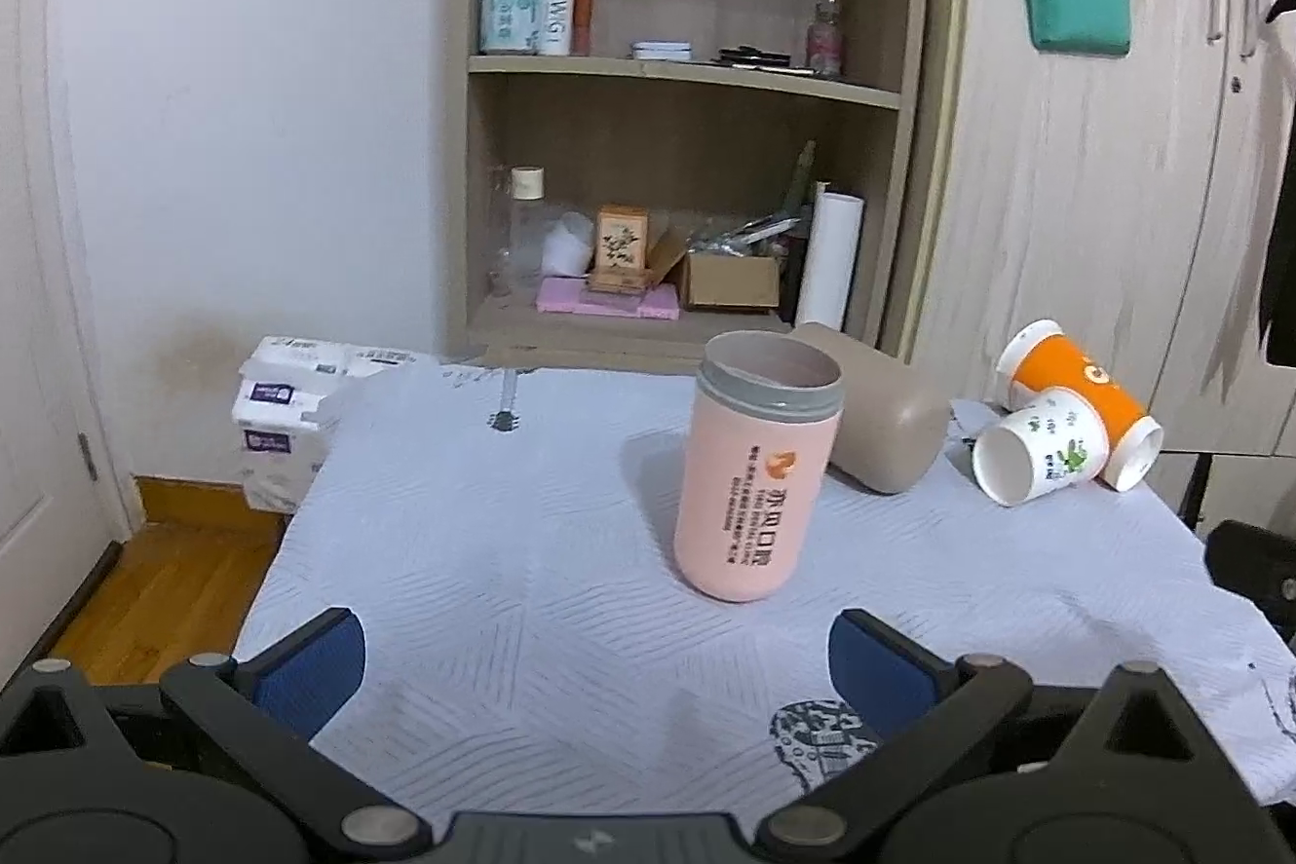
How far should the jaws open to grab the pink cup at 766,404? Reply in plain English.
About 5.8 cm.
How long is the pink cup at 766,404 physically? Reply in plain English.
It's 12.1 cm long.
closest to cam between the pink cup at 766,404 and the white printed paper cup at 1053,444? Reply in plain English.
The pink cup is the nearer one.
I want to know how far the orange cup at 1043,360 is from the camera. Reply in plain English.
Around 47.6 cm.
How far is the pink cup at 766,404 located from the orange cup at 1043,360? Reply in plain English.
About 35.0 cm.
